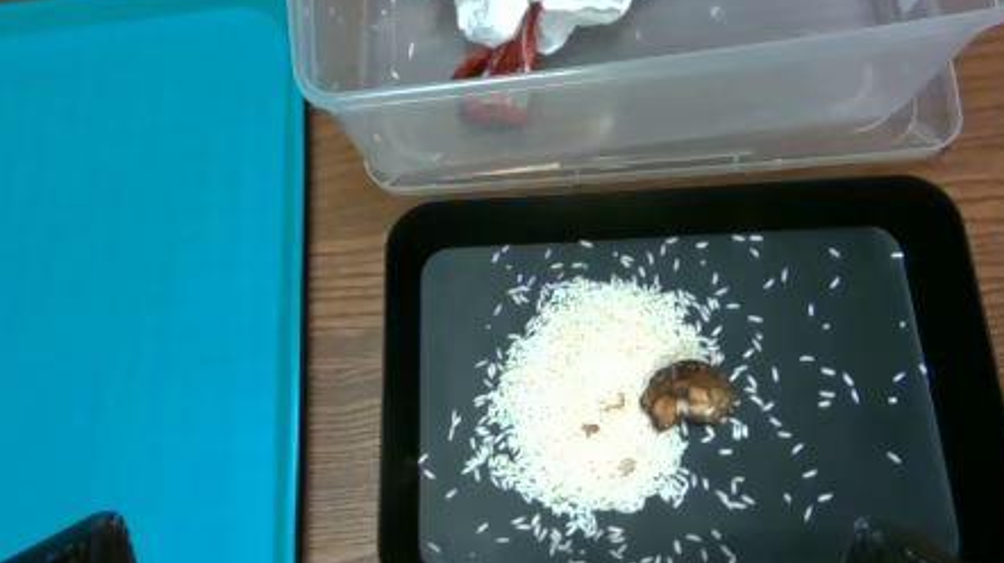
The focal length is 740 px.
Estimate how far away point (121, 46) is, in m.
0.464
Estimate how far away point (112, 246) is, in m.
0.419
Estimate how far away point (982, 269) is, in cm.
36.7
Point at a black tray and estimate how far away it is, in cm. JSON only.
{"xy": [961, 502], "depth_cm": 33.2}
